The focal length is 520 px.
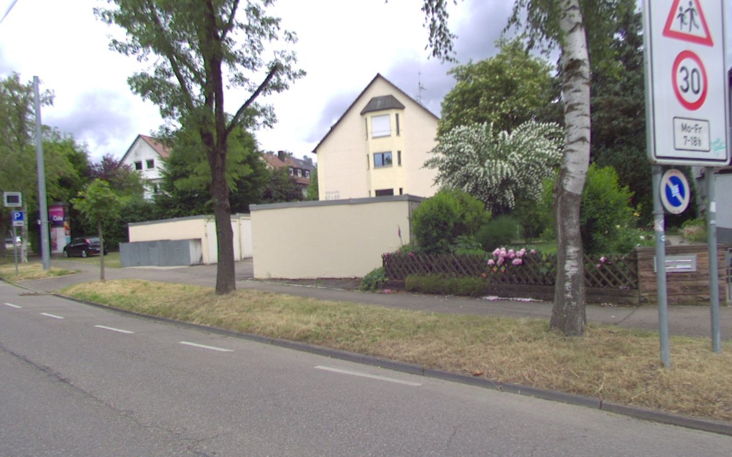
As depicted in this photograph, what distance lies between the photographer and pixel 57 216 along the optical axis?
40502 millimetres

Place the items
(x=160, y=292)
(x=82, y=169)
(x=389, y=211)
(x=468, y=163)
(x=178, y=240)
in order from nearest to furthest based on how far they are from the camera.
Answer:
(x=160, y=292)
(x=389, y=211)
(x=468, y=163)
(x=178, y=240)
(x=82, y=169)

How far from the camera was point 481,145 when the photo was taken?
56.1 ft

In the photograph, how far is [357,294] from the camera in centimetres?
1270

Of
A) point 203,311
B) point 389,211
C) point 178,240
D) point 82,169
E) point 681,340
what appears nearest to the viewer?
point 681,340

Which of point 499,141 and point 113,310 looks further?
point 499,141

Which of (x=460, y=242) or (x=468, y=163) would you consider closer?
(x=460, y=242)

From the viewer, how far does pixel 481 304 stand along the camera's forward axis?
10.1m

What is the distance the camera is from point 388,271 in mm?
12971

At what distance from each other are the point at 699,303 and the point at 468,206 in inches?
266

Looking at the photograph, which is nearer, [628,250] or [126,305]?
[628,250]

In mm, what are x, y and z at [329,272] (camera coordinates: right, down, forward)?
(-1162, 1362, 16381)

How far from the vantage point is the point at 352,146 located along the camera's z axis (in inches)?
1583

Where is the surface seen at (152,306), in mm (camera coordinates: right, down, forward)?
(-4911, 1743, 11786)

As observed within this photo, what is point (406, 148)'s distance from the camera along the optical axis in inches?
1523

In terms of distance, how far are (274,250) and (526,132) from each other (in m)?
9.29

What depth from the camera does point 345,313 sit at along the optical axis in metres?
9.00

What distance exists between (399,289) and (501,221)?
190 inches

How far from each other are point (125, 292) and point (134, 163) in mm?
48662

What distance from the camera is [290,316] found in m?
8.96

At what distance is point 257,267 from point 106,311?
18.5 feet

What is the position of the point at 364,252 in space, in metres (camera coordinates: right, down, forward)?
(-0.06, 0.72, 15.86)

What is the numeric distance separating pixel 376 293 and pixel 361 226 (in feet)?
11.3
